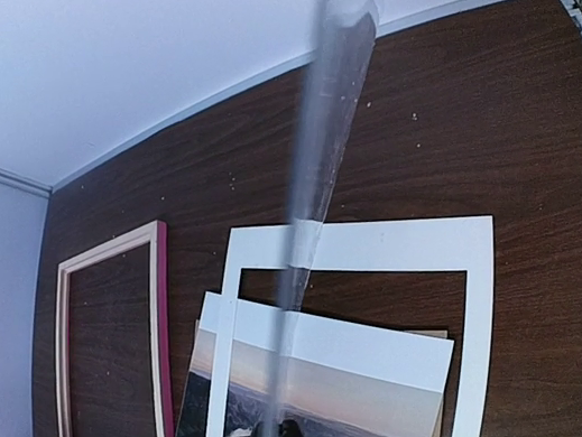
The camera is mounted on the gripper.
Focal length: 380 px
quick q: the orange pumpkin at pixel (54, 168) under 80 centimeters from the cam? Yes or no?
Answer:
Can't see any orange pumpkin.
